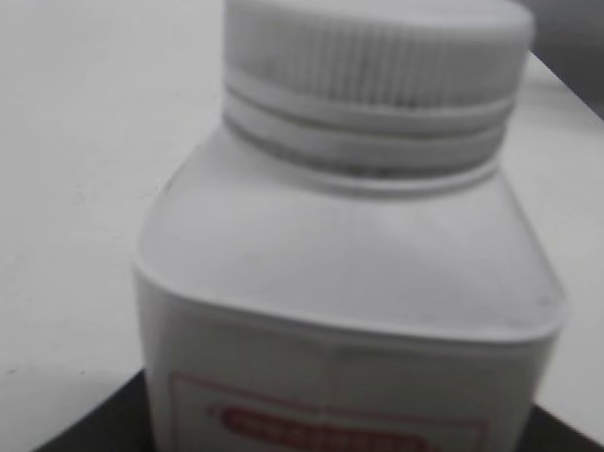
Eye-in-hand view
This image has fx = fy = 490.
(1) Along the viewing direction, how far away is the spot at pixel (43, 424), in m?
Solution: Approximately 0.143m.
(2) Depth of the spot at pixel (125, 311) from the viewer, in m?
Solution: 0.181m.
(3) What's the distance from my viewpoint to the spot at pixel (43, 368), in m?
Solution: 0.159m, roughly.
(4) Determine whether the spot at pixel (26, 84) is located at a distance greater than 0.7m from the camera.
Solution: No.
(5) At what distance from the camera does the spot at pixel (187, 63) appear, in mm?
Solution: 413mm from the camera.
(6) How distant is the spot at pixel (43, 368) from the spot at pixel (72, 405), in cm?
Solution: Approximately 1.9cm.
